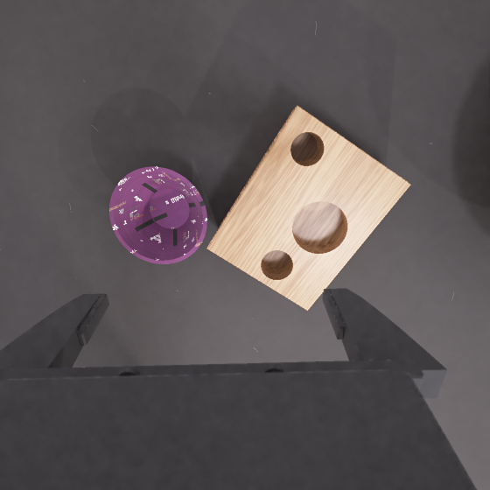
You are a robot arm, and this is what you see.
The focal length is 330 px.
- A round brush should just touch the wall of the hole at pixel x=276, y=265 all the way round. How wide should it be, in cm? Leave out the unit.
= 2.5
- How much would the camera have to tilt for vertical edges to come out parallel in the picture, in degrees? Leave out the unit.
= 71
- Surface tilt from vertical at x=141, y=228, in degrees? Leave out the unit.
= 31
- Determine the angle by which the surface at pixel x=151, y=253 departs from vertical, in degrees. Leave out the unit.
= 31
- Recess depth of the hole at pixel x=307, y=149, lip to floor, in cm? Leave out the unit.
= 4.0
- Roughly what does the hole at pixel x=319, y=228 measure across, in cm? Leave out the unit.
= 4.0
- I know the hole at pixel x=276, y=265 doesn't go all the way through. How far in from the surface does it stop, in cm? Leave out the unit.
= 2.4
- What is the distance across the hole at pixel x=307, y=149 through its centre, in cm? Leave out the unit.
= 2.2
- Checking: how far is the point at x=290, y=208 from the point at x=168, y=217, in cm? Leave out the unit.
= 12.1
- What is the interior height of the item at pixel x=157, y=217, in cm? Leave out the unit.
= 3.2
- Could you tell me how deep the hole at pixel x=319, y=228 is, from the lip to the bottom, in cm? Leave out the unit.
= 1.8
